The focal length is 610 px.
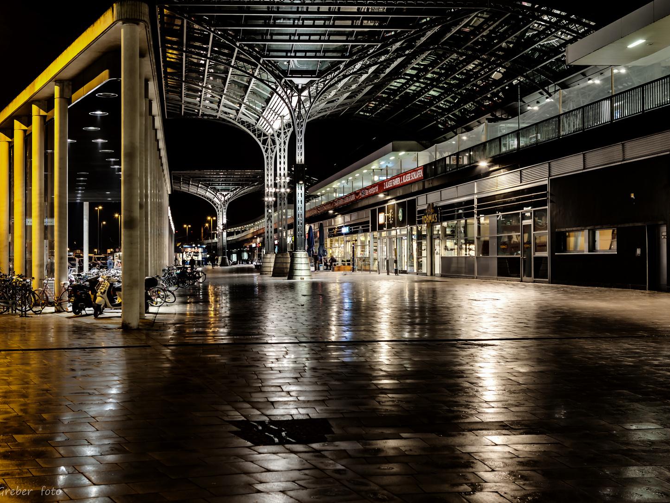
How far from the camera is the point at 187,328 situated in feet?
38.4

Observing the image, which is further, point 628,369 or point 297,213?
point 297,213

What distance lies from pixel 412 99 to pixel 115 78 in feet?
105

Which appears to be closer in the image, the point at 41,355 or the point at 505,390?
the point at 505,390

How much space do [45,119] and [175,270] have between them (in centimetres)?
1480

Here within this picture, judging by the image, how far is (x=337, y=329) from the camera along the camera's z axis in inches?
443

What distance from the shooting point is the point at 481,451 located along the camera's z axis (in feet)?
13.8

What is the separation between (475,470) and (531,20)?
29.7 metres

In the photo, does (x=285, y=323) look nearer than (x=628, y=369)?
No

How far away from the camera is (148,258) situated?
63.2ft

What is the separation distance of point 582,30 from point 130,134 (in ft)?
83.7

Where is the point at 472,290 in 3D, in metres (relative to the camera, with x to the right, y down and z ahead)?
(5.10, 1.46, 22.83)

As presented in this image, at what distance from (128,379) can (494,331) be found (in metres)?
6.41

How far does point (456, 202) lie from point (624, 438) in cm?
3138

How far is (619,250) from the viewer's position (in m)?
22.4

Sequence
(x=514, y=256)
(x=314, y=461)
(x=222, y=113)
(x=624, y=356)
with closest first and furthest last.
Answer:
(x=314, y=461)
(x=624, y=356)
(x=514, y=256)
(x=222, y=113)

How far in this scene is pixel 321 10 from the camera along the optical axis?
26.7 metres

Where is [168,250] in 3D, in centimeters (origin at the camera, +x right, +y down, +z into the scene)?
(-1610, -7, 5962)

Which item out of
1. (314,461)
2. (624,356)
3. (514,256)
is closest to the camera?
(314,461)

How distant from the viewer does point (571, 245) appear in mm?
25397

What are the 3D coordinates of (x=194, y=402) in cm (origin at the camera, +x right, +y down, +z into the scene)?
(-129, 138, 565)

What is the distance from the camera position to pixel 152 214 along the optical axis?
75.0ft

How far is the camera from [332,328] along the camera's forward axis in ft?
37.3
